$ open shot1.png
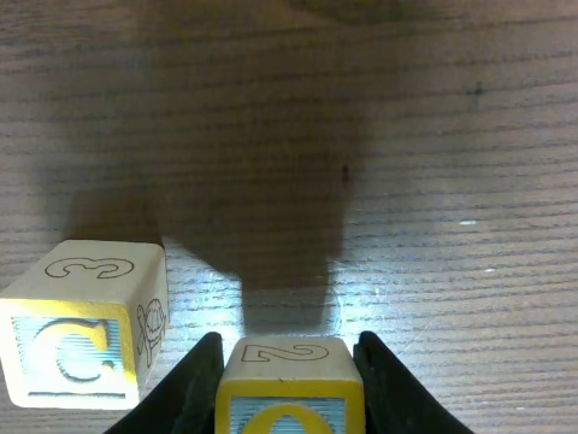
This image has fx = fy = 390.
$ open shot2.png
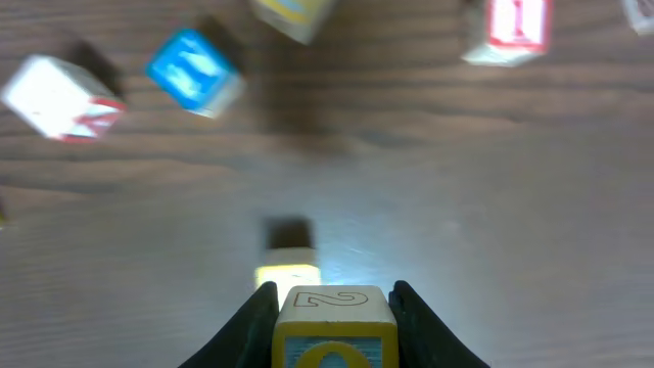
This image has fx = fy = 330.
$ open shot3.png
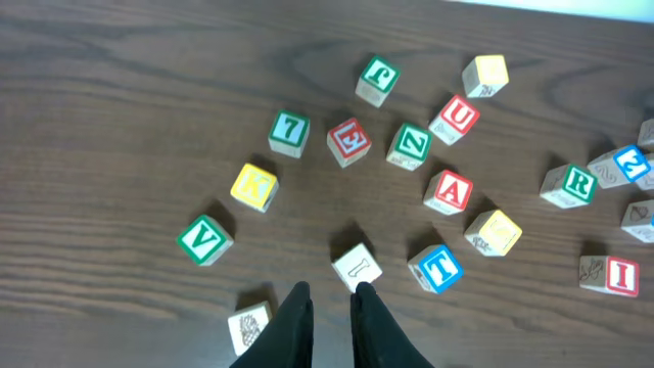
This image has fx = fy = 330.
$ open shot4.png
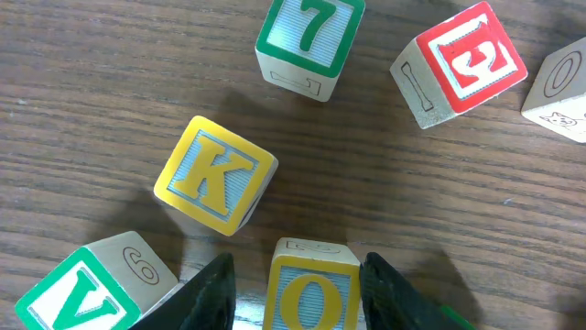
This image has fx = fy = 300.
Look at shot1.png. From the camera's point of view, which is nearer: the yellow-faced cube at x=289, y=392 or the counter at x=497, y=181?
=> the yellow-faced cube
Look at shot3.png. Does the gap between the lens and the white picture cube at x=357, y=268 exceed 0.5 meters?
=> no
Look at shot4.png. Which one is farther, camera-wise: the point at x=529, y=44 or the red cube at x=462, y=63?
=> the point at x=529, y=44
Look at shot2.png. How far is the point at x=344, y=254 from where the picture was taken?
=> roughly 0.206 meters
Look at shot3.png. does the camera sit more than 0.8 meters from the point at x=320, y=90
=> no
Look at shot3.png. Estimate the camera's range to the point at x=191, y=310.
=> roughly 0.284 meters
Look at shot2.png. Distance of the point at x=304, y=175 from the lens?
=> roughly 0.200 meters
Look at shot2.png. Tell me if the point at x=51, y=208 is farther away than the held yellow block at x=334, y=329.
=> yes
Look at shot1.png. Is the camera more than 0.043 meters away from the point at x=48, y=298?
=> yes
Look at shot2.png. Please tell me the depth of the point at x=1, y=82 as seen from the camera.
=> roughly 0.186 meters
